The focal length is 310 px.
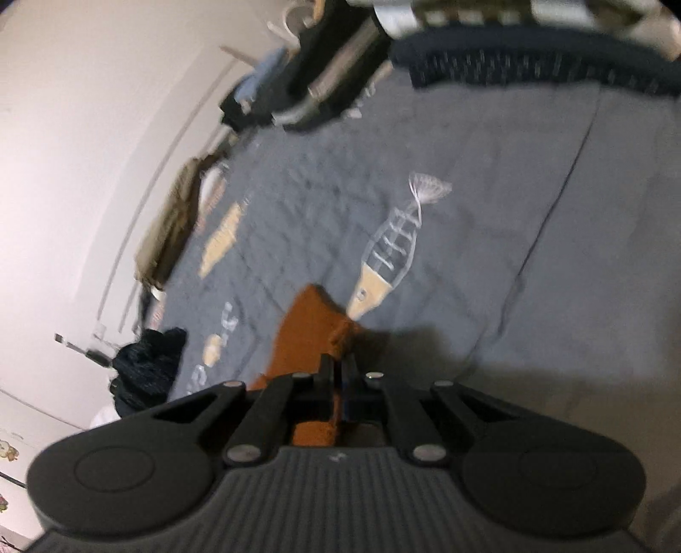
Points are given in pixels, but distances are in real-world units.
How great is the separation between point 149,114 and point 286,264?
1520mm

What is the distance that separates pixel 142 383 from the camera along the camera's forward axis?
596 millimetres

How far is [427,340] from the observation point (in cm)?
18.9

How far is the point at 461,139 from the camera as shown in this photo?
9.15 inches

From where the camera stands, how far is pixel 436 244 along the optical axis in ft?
0.697

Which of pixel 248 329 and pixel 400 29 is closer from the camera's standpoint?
pixel 400 29

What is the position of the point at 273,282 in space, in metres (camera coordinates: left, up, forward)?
(0.083, 0.006, 0.408)

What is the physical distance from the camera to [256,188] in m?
0.705

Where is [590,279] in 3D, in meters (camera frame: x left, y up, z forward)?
(-0.123, 0.004, 0.120)

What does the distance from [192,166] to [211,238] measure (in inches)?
25.84

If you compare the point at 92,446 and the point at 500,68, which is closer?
the point at 92,446

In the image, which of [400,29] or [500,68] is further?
[400,29]

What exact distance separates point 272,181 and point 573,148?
0.558 metres

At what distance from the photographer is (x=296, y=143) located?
1.970ft

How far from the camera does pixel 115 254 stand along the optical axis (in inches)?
56.40

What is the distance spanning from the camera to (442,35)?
0.211m

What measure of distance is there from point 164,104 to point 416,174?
1616 millimetres

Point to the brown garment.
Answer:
[311, 328]
